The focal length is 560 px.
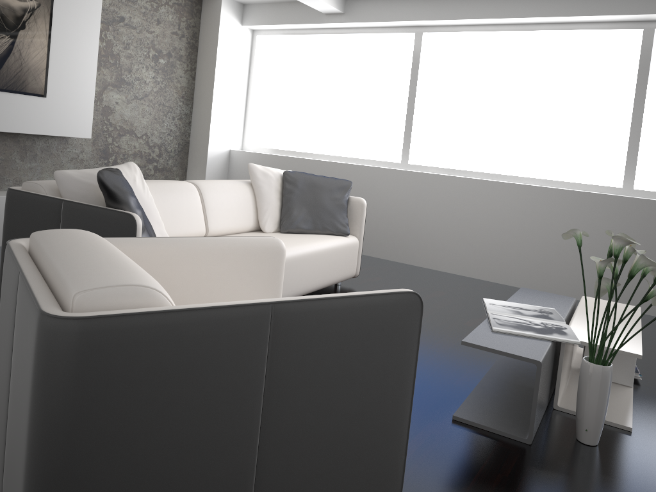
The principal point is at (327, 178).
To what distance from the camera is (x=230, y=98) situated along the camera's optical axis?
6318mm

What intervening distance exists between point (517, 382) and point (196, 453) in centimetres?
189

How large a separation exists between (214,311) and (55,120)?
4.01 meters

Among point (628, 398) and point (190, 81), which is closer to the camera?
point (628, 398)

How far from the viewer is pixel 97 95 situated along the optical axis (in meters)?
5.19

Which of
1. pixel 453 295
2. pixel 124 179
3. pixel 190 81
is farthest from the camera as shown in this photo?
pixel 190 81

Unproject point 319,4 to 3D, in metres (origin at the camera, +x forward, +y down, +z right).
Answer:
(5.38, -1.66, -0.08)

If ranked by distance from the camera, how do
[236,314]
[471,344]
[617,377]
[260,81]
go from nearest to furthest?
[236,314] < [471,344] < [617,377] < [260,81]

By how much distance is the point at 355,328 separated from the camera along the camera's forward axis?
1.36m

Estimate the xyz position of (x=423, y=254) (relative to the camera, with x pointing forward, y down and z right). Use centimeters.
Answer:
(520, 70, 88)

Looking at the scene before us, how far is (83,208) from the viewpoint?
7.90 ft

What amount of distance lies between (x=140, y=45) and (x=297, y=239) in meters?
2.97

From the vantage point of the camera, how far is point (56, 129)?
15.0ft

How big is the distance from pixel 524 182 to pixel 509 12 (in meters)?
1.47

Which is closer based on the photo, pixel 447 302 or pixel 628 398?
pixel 628 398

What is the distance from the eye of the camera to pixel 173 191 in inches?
131

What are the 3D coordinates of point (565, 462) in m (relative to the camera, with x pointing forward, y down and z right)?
(1.97, 0.99, 0.83)

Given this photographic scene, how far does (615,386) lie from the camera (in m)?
2.69

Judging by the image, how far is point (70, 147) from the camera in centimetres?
501

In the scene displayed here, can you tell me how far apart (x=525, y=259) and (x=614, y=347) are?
107 inches

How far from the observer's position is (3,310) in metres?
1.46

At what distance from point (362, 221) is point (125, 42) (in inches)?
117

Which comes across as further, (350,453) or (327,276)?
(327,276)
